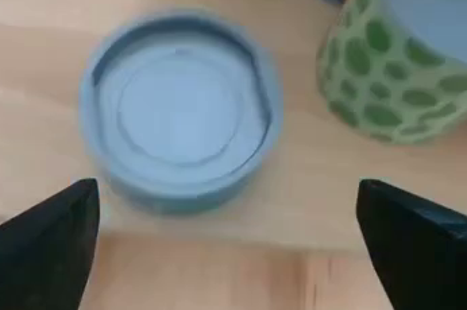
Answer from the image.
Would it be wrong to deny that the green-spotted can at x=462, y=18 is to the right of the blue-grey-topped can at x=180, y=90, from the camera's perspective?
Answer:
yes
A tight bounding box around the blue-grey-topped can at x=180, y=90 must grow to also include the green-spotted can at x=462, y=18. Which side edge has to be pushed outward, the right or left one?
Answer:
right
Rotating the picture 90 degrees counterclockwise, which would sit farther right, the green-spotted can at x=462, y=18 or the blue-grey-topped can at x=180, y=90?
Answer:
the blue-grey-topped can
